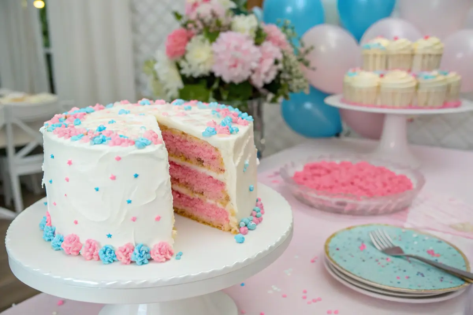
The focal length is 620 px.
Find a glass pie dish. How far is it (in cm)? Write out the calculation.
Location: (348, 199)
Edges: (285, 184), (418, 193)
Apparent span = √((418 - 285)² + (193 - 184)²) = 133 px
Real span ≈ 26.8 cm
Depth = focal length × real span / apparent span = 620 × 26.8 / 133 = 124.9 cm
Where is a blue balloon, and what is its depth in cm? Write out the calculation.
Location: (311, 115)
Edges: (282, 101), (341, 128)
Apparent span = √((341 - 282)² + (128 - 101)²) = 65 px
Real span ≈ 17.9 cm
Depth = focal length × real span / apparent span = 620 × 17.9 / 65 = 170.7 cm
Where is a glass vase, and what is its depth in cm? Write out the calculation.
Location: (257, 119)
Edges: (245, 101), (262, 155)
Apparent span = √((262 - 245)² + (155 - 101)²) = 57 px
Real span ≈ 13.4 cm
Depth = focal length × real span / apparent span = 620 × 13.4 / 57 = 145.8 cm
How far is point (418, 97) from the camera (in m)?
1.457
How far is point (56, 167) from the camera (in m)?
0.965
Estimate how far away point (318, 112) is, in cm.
172.3
